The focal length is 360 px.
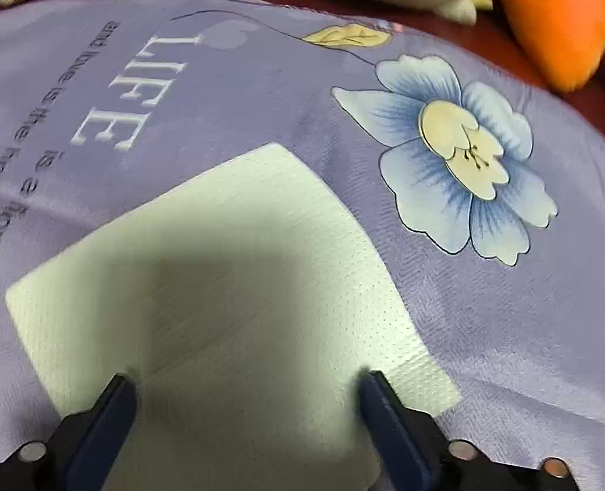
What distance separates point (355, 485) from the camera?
0.099 meters

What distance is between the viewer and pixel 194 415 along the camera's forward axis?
0.103 metres

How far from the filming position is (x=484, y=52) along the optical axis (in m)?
0.357

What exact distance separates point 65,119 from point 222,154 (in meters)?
0.095

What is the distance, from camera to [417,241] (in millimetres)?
142

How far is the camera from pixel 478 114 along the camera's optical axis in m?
0.193

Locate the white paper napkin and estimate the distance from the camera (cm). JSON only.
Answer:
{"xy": [219, 332], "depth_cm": 11.6}

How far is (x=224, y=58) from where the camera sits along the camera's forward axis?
184mm

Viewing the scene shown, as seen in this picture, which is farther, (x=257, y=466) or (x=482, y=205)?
(x=482, y=205)

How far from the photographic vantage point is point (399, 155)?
0.162 m

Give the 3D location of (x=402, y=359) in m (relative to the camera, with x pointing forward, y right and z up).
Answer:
(0.120, 0.036, -0.039)

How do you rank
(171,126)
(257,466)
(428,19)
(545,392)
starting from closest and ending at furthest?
1. (257,466)
2. (545,392)
3. (171,126)
4. (428,19)

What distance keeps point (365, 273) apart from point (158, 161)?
0.100 m

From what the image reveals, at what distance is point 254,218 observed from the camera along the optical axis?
0.450ft

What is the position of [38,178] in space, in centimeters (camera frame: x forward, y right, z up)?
(13.7, -12.4, 3.7)

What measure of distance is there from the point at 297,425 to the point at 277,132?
0.123 m

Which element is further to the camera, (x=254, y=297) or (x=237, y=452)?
(x=254, y=297)

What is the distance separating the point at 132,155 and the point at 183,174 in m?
0.029
